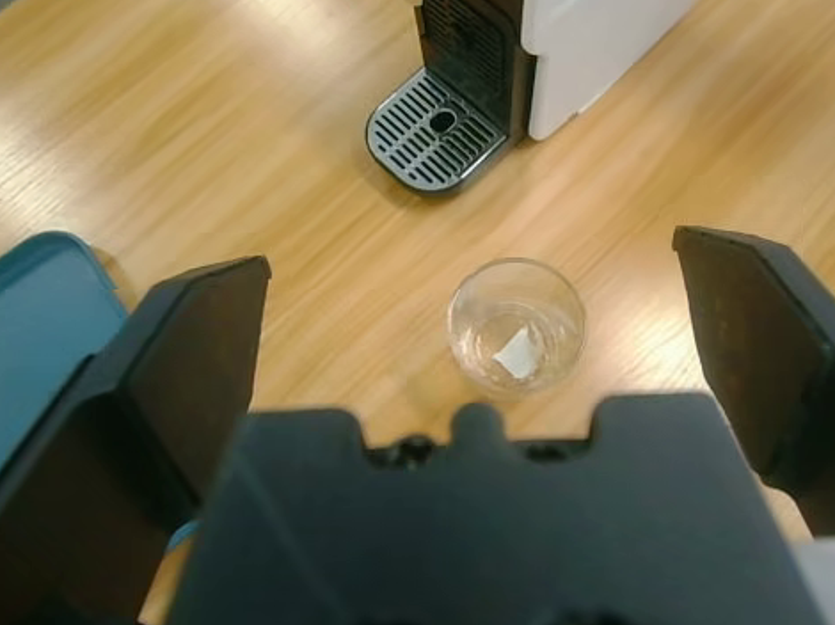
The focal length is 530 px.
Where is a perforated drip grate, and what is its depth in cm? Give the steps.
Pixel: (427, 135)
Edges: (387, 97), (473, 174)
Size in pixels = sqrt((473 - 387)^2 + (174 - 97)^2) = 115 px
Physical size ≈ 8.4 cm
Depth = focal length * physical size / size in pixels = 530 * 8.4 / 115 = 38.7 cm
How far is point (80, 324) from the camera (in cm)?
35.8
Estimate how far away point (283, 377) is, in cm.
34.7
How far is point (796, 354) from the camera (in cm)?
8.1
